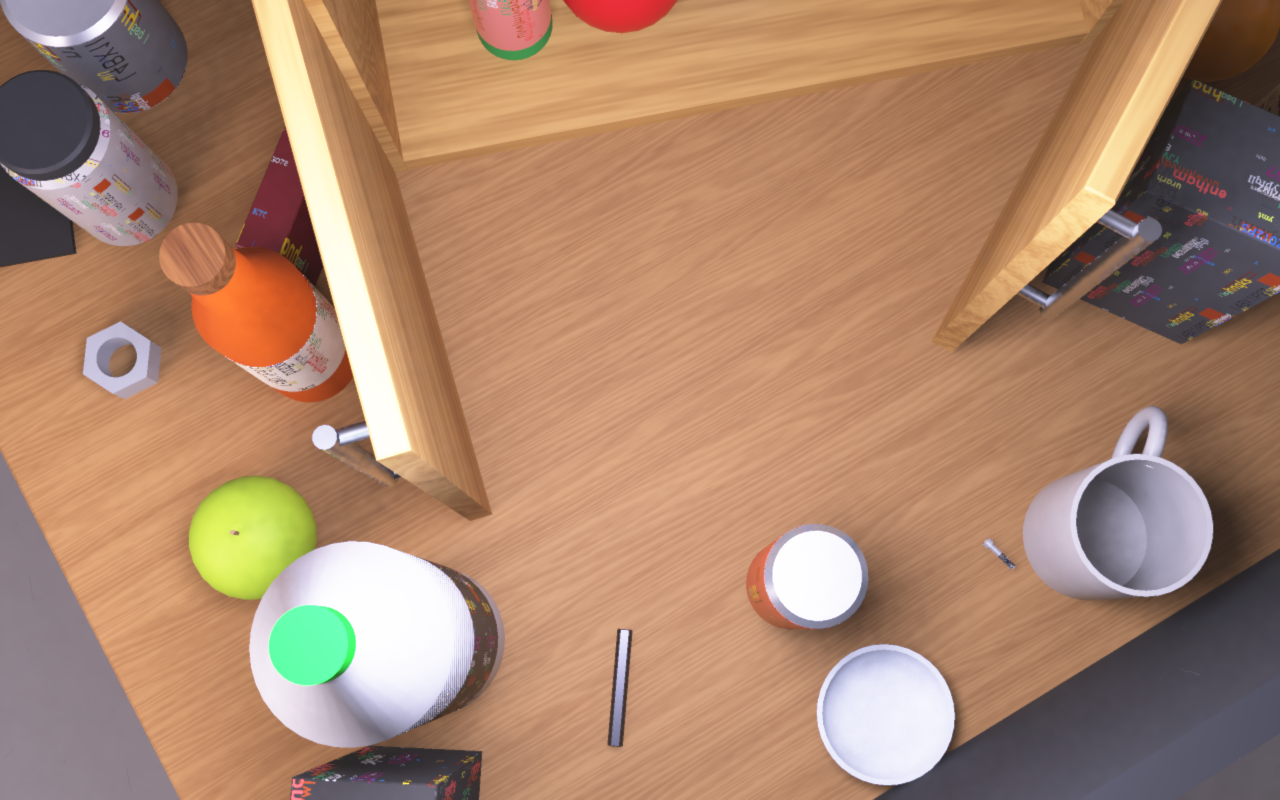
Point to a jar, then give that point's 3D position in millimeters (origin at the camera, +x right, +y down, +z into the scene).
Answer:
(83, 159), at (-299, -129, 748)

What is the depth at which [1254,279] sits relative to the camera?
2.386ft

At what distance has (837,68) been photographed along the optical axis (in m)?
0.875

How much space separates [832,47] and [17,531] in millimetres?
1252

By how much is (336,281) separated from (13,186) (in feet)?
1.403

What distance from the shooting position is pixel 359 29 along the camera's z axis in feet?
2.519

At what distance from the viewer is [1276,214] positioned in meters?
0.686

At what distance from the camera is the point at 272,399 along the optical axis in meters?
0.857

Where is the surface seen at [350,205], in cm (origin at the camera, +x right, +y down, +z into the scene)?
(-12.2, -8.2, 58.5)

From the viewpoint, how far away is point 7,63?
0.893m

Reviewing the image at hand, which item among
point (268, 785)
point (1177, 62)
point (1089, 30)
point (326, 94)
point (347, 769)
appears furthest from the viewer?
point (1089, 30)

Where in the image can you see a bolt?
(998, 553)

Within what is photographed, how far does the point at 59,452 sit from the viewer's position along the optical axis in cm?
85.1

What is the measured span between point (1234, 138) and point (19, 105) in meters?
0.629

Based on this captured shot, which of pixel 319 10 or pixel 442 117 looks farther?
pixel 442 117

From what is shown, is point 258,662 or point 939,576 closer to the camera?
point 258,662

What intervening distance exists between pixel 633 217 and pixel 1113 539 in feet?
1.156

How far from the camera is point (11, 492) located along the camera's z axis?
169.6 cm

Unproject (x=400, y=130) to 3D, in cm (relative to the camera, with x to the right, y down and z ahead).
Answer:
(-14.9, -16.8, 86.9)
